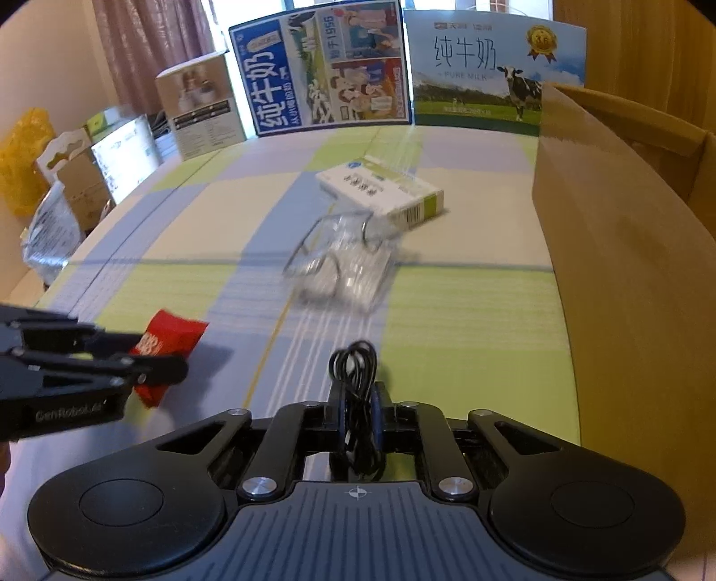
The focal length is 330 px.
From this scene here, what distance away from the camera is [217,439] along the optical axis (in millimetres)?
72

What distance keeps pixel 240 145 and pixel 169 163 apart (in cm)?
16.4

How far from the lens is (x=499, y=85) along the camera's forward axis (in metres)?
0.381

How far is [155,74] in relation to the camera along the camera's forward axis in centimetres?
117.6

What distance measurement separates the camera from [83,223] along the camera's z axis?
0.909m

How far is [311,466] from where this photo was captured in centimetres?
15.5

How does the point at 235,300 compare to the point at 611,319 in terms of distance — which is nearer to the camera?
the point at 611,319

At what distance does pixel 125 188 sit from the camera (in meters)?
0.957

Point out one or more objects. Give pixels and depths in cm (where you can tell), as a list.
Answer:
- open cardboard box (618, 233): 11.7 cm
- small product box (202, 112): 47.4 cm
- white medicine box (381, 192): 28.9 cm
- wire hook (345, 259)
- coiled black cable (354, 362)

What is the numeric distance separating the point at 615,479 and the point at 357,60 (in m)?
0.555

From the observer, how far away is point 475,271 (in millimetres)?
244

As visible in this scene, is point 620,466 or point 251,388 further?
point 251,388

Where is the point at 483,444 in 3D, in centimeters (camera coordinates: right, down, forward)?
(3.2, 3.4, 7.5)

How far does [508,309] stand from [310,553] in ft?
0.693

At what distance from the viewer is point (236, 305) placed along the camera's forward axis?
0.254 m

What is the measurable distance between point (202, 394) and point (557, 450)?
203 mm

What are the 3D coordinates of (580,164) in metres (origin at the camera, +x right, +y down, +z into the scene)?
(0.138, -0.089, 0.158)

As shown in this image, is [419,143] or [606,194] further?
[419,143]
